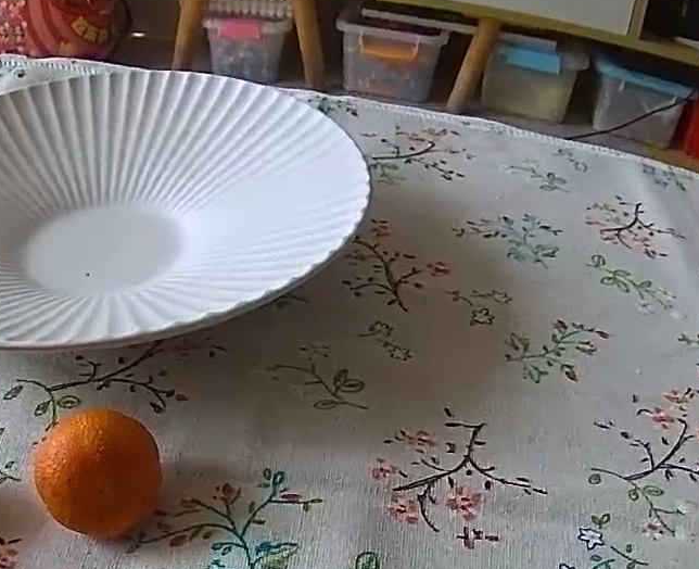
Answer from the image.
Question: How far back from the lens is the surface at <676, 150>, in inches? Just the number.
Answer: 49.7

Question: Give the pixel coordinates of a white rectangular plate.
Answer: not in view

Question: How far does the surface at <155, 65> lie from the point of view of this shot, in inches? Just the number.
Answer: 51.3

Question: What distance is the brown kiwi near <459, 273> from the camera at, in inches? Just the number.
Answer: not found

